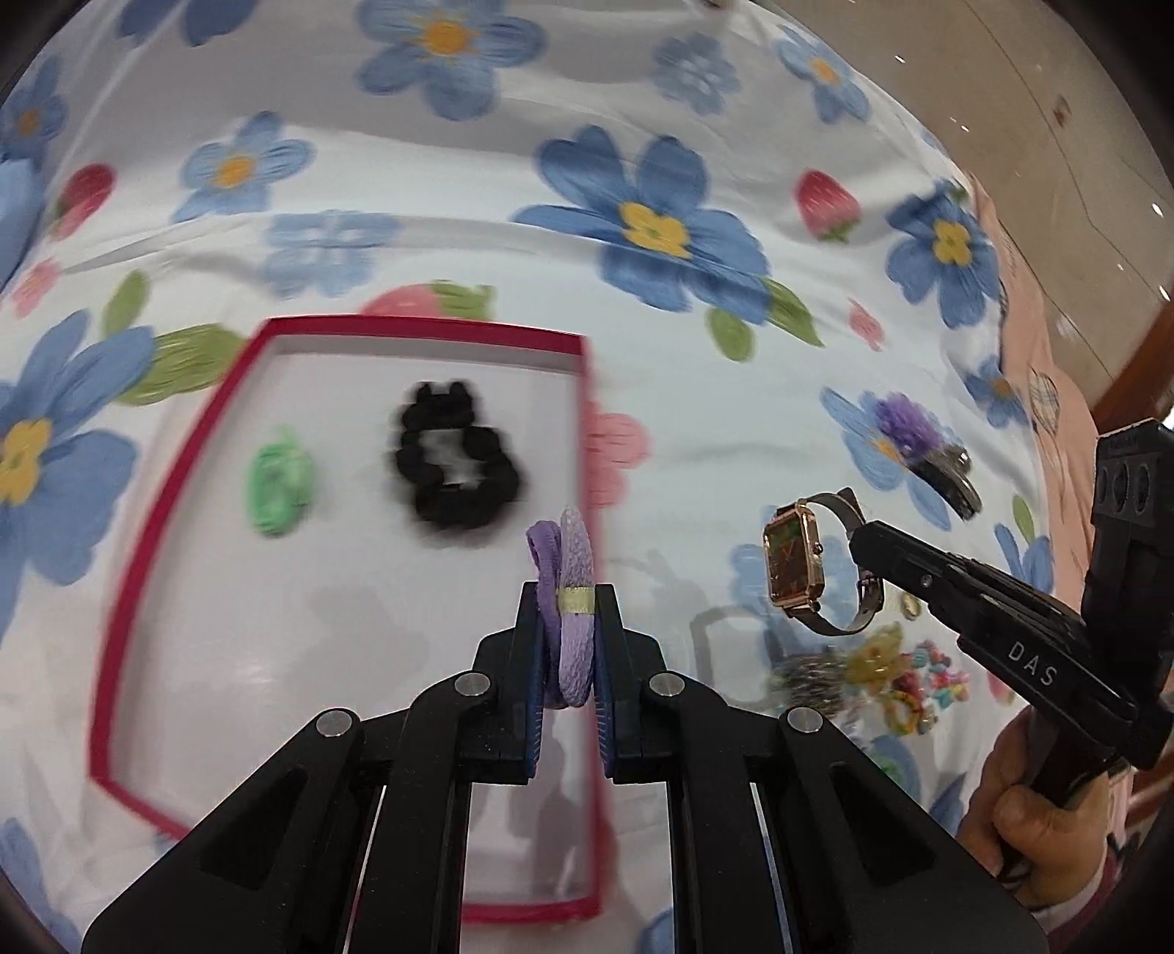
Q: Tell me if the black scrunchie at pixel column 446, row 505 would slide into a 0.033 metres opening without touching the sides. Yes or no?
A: no
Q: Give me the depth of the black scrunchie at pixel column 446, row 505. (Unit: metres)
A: 0.194
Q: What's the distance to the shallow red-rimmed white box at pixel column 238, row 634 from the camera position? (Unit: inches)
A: 6.0
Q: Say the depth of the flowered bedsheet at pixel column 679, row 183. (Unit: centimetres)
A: 41.6
